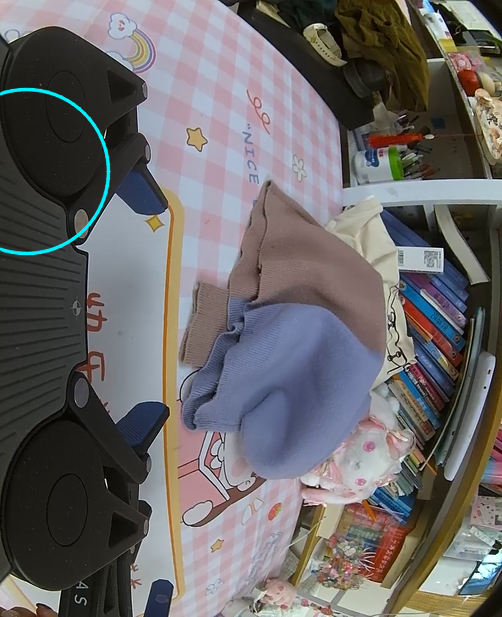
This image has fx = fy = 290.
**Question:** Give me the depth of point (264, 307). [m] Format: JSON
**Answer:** {"answer_m": 0.284}

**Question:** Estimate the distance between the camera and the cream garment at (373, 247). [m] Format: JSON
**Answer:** {"answer_m": 0.425}

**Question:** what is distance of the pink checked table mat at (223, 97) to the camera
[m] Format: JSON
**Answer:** {"answer_m": 0.252}

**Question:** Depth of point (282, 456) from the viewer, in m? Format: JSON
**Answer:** {"answer_m": 0.273}

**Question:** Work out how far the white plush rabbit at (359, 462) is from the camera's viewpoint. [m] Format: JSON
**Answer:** {"answer_m": 0.369}

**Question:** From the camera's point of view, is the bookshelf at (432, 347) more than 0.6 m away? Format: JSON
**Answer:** {"answer": false}

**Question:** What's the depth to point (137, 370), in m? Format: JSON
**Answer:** {"answer_m": 0.213}

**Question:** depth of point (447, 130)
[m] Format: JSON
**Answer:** {"answer_m": 0.549}

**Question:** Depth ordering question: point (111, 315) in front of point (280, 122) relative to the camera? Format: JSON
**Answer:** {"answer": true}

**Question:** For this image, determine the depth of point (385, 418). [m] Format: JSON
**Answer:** {"answer_m": 0.392}

